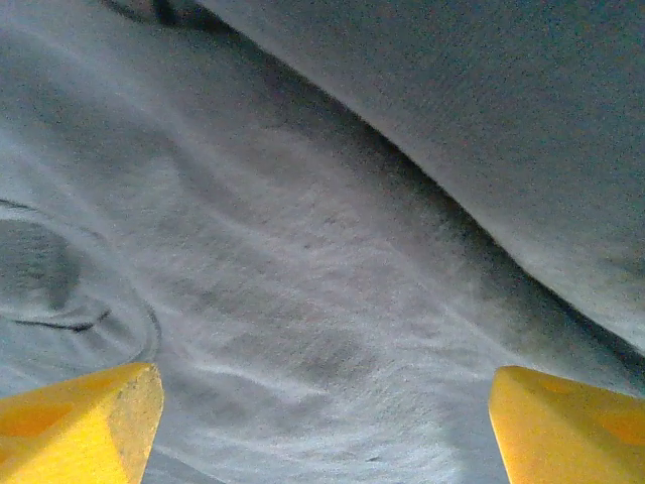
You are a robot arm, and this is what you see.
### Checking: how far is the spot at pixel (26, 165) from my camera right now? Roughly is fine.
approx. 5 inches

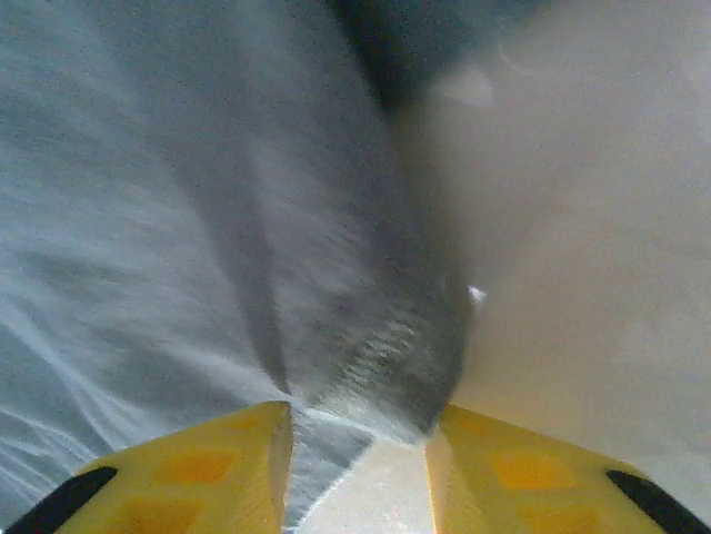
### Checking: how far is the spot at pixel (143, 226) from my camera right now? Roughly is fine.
approx. 4 inches

